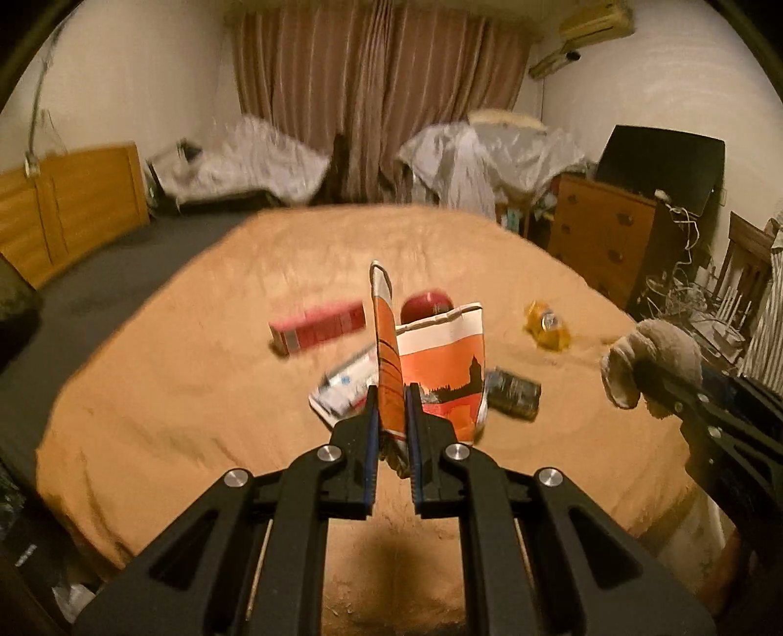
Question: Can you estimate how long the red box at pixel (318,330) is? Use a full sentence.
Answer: Based on the photo, the length of the red box at pixel (318,330) is estimated at 13.8 centimeters.

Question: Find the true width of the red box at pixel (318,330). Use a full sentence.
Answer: Edge to edge, the red box at pixel (318,330) spans 5.1 centimeters.

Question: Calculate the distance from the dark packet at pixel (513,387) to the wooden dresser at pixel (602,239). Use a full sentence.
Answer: As the crow flies, the dark packet at pixel (513,387) to the wooden dresser at pixel (602,239) is 133.7 centimeters.

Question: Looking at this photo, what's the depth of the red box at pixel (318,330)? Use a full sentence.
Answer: The depth of the red box at pixel (318,330) is 39.8 centimeters.

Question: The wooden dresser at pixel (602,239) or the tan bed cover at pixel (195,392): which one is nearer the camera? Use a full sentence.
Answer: Comparing how far the wooden dresser at pixel (602,239) and the tan bed cover at pixel (195,392) are from the camera, the nearer is the tan bed cover.

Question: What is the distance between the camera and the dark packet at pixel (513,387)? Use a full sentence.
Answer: The range from the camera to the dark packet at pixel (513,387) is 32.1 centimeters.

